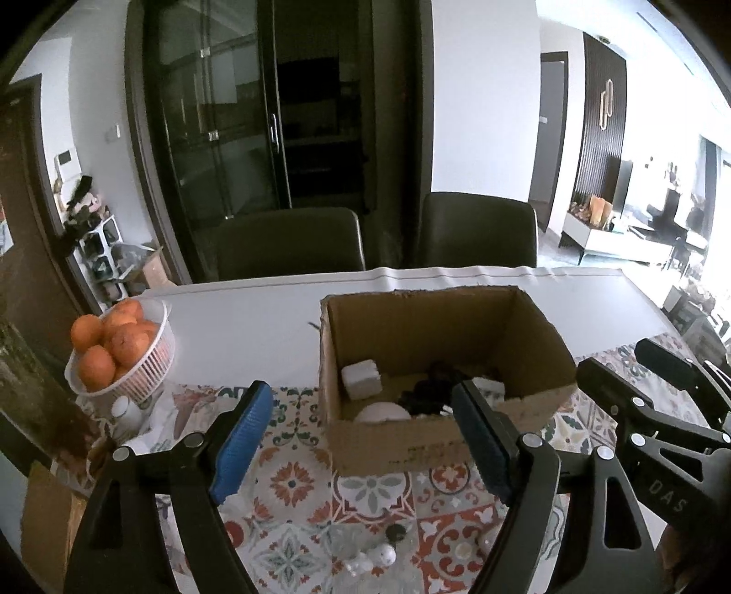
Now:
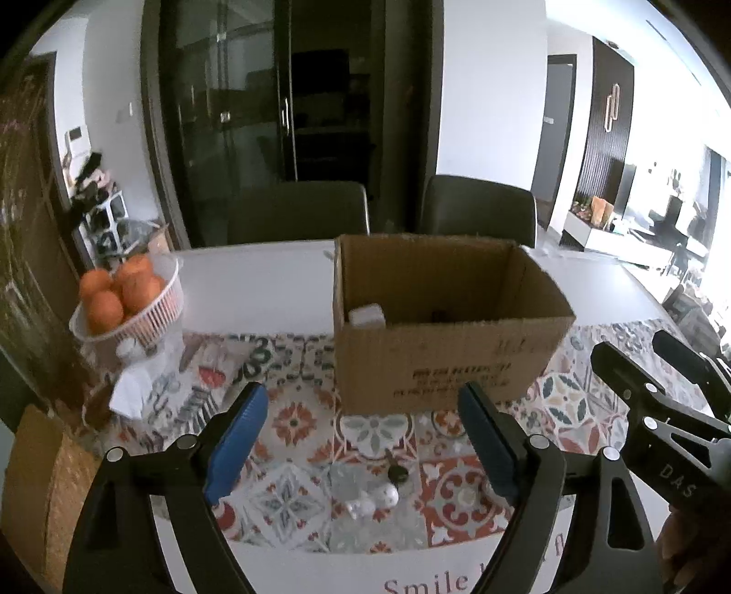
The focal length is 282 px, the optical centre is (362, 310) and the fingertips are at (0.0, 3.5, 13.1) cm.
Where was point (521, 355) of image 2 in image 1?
[523, 421]
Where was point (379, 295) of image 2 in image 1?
[372, 352]
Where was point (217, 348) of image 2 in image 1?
[209, 412]
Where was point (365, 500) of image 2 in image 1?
[363, 561]
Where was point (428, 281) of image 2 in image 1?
[424, 335]
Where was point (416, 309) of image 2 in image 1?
[412, 361]
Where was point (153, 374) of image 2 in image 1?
[149, 444]
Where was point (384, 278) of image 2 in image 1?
[376, 336]
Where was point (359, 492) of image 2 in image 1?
[357, 552]
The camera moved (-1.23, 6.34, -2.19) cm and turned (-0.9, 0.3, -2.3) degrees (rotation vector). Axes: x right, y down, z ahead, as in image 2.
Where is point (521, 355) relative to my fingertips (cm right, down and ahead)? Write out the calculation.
In image 1: (523, 421)
Lens distortion: too large to triangulate
Depth ~ 23.9 cm
Right of the camera ~ 15.4 cm
Down from the camera ~ 4.3 cm
From the fingertips = (right, down, depth) - fingertips = (15.4, 4.3, 23.9) - (0.0, 3.5, 13.1) = (15.4, 0.8, 10.8) cm
Would the fingertips close on that exact spot? no
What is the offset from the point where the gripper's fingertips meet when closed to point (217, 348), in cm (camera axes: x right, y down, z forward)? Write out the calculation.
In image 1: (209, 412)
Lens distortion: too large to triangulate
Depth ~ 30.9 cm
Right of the camera ~ -17.8 cm
Down from the camera ~ 4.6 cm
From the fingertips = (right, down, depth) - fingertips = (-17.8, 4.6, 30.9) - (0.0, 3.5, 13.1) = (-17.8, 1.1, 17.8) cm
Would the fingertips close on that exact spot? no
